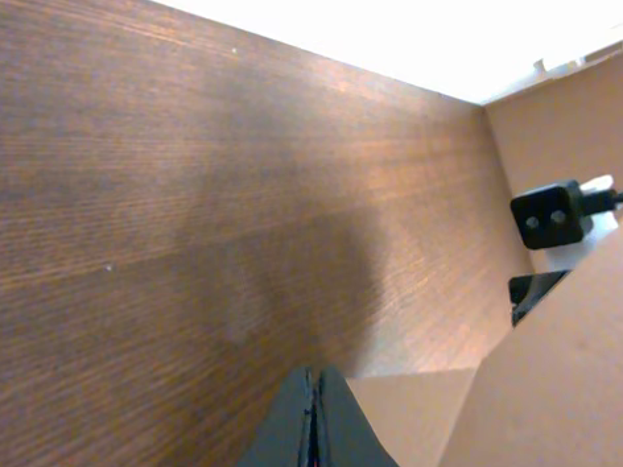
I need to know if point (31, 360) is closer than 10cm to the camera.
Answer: Nope
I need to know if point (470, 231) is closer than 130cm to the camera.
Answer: Yep
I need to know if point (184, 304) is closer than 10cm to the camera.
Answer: Nope
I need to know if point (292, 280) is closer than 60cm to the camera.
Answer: Yep
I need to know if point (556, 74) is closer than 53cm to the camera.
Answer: Nope
